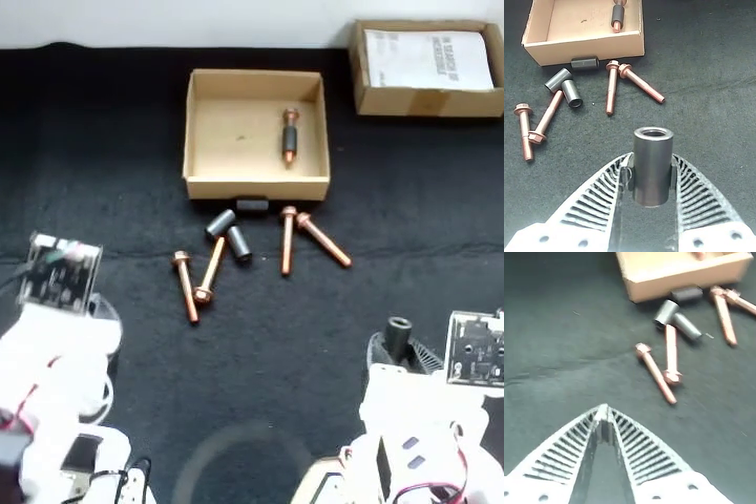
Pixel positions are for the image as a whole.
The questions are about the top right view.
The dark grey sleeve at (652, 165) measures 1.9 centimeters across.
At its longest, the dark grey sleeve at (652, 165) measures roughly 4.2 centimeters.
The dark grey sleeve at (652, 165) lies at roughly 11.7 centimeters from the camera.
